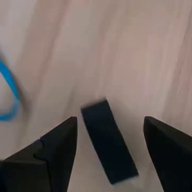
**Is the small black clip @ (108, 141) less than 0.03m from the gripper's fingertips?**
yes

